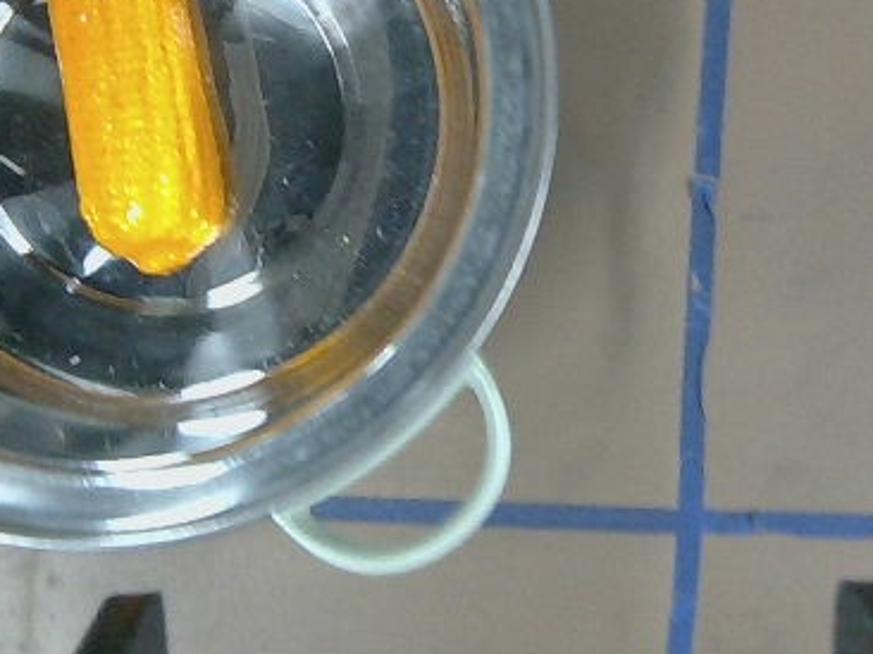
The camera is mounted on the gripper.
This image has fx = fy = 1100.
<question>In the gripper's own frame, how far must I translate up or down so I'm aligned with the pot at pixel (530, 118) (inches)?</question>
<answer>The gripper should go 2.8 in up.</answer>
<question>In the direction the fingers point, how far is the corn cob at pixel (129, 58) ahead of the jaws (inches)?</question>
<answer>Close to 7.1 in.</answer>
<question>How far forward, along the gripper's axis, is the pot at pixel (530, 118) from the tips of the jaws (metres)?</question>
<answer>0.140 m more.</answer>
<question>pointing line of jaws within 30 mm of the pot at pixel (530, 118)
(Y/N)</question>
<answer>N</answer>
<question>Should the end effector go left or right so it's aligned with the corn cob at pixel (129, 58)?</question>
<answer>Pretty sure it's left.</answer>
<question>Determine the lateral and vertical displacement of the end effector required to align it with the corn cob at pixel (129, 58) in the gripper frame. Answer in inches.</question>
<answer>Go 3.8 in left and 3.5 in up.</answer>
